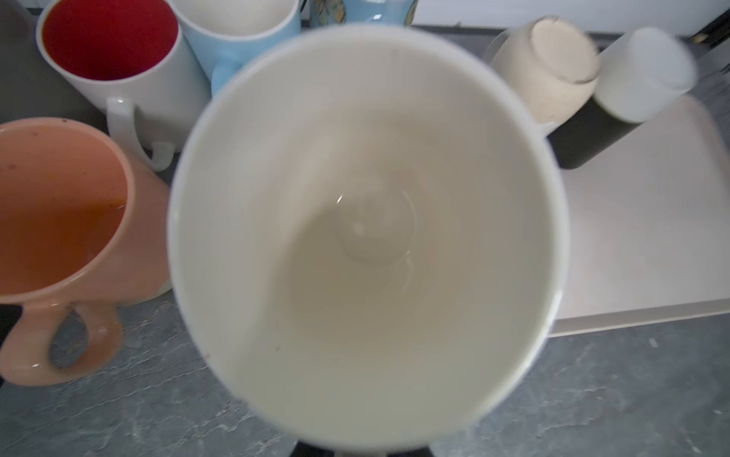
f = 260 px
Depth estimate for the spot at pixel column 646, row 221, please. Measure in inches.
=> 11.8
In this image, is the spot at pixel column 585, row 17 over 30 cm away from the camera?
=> Yes.
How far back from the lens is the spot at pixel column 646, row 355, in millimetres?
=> 258
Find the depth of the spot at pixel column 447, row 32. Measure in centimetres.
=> 35.1
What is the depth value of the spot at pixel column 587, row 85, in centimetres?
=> 20.7
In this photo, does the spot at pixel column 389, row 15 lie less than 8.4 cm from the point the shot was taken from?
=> No.
